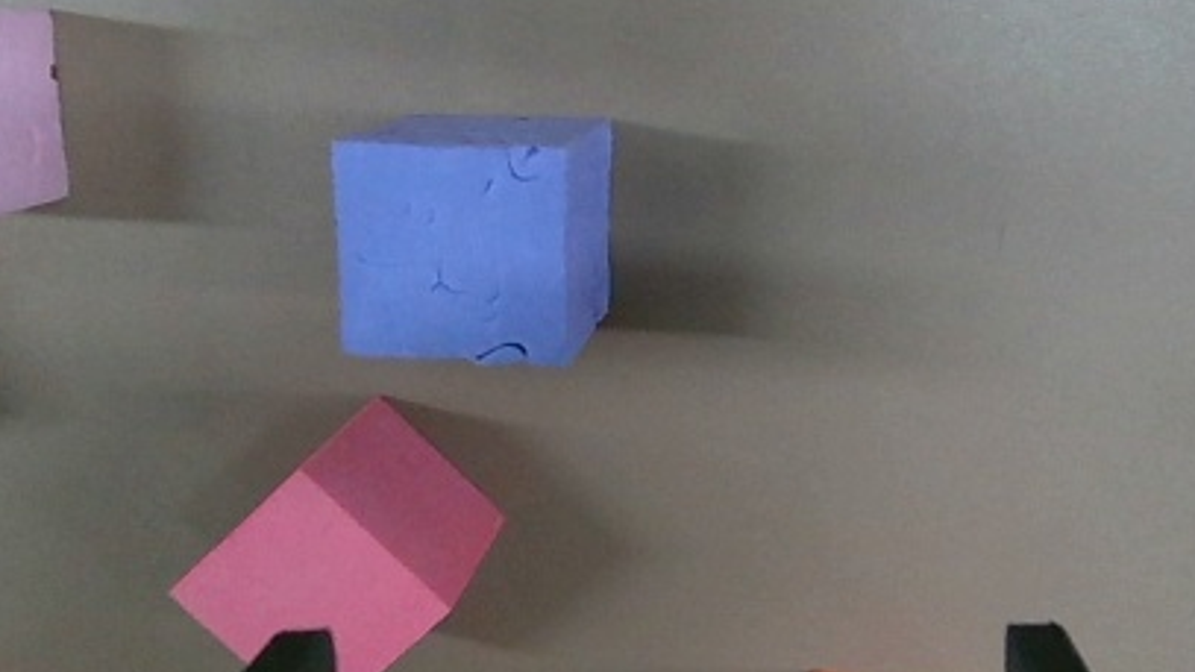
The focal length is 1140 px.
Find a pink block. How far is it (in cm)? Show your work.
Location: (374, 535)
Endpoints: (275, 490), (417, 638)
Size in pixels = √((417 − 275)² + (638 − 490)²) = 205 px
Actual size ≈ 5.8 cm
Distance = focal length × actual size / size in pixels = 1140 × 5.8 / 205 = 32.3 cm
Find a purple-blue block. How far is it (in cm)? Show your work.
Location: (471, 218)
Endpoints: (339, 240), (609, 240)
Size in pixels = 609 − 339 = 270 px
Actual size ≈ 7.6 cm
Distance = focal length × actual size / size in pixels = 1140 × 7.6 / 270 = 32.1 cm
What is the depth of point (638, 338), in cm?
36.1
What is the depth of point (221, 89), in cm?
35.1
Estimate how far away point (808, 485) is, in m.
0.369
